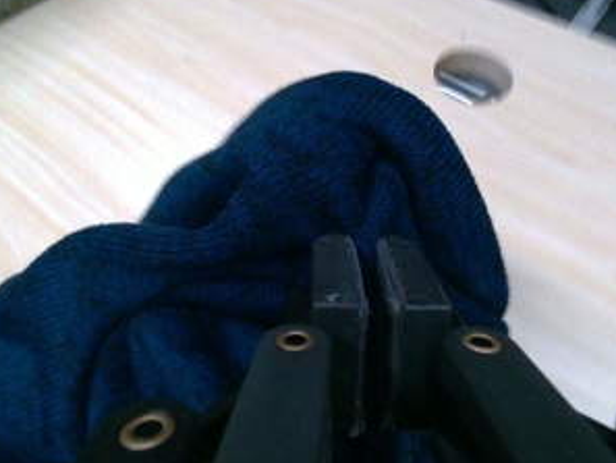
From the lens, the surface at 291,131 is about 0.114 meters away.
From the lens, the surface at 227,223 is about 0.112 meters away.
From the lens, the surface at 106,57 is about 0.300 meters away.
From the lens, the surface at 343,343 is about 0.076 meters away.
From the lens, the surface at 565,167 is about 0.245 meters away.
